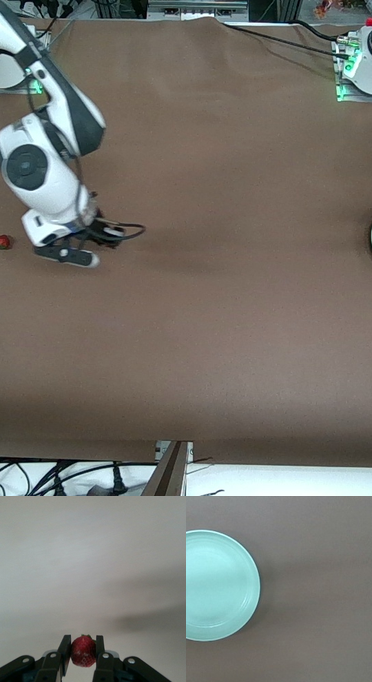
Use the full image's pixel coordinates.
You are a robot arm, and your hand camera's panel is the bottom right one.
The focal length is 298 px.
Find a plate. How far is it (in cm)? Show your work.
Position in the image: (203, 585)
Endpoints: (203, 530), (203, 641)
Size in the image = 641 - 530 = 111 px
True size ≈ 19.8 cm
Depth = focal length × true size / size in the image = 298 × 19.8 / 111 = 53.2 cm
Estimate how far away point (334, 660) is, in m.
0.579
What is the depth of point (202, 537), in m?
0.507
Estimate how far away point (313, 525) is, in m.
0.517
